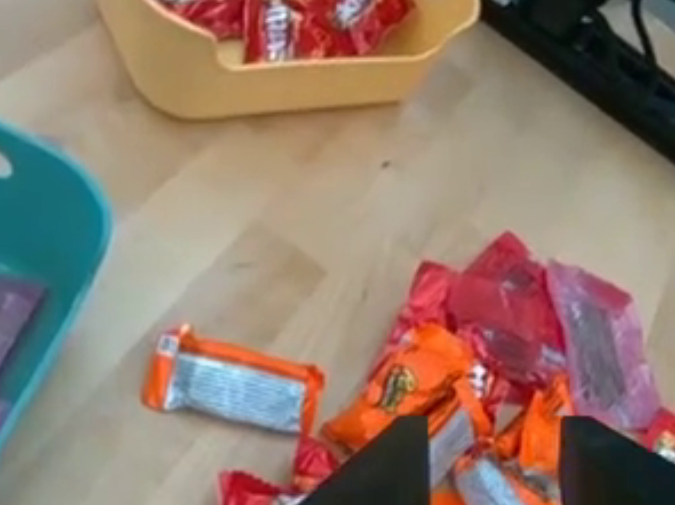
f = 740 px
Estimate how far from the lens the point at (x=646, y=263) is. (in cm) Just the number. 49.4
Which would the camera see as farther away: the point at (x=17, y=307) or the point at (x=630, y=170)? point at (x=630, y=170)
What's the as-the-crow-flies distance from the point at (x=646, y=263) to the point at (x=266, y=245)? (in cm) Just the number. 26.7
